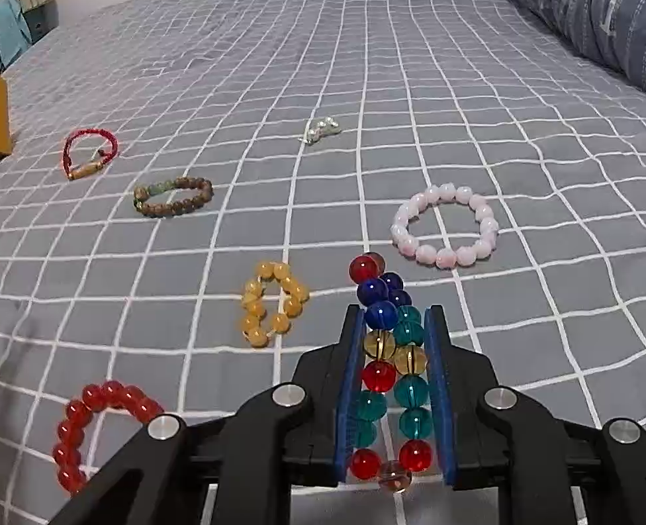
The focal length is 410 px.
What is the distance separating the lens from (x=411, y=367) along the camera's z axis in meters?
0.11

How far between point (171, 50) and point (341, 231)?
2.219 feet

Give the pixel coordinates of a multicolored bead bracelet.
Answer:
(392, 364)

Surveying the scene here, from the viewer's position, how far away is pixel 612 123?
0.31 metres

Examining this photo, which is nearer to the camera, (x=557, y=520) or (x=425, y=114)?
(x=557, y=520)

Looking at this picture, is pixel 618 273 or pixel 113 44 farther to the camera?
pixel 113 44

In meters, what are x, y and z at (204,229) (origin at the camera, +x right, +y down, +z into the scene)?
(-0.083, -0.021, 0.275)

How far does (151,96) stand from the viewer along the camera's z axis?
52.0 centimetres

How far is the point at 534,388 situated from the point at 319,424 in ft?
0.46

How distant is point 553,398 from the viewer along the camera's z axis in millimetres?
162

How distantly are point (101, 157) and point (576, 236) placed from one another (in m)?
0.45

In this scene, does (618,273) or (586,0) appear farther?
(586,0)

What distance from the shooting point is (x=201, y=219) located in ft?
0.93

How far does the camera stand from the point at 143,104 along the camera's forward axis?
19.66 inches

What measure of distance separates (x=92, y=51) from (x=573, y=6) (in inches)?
42.31

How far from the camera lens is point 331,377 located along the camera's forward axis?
0.279ft

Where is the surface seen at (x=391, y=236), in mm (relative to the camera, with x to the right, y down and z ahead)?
(43, -17, 254)

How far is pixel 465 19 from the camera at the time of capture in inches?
27.04
